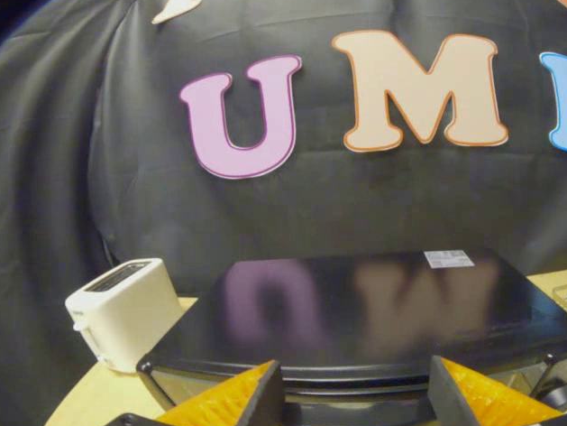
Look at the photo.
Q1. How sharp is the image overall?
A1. Slightly soft and grainy

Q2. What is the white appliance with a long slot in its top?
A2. A toaster

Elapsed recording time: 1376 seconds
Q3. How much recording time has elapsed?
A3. The elapsed recording time is 1376 seconds.

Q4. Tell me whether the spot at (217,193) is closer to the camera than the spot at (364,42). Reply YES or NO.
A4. NO

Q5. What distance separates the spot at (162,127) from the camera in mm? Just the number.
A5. 638

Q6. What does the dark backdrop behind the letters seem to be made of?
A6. It seems to be made of black fabric.

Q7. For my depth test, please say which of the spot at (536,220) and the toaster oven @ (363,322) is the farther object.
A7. spot at (536,220)

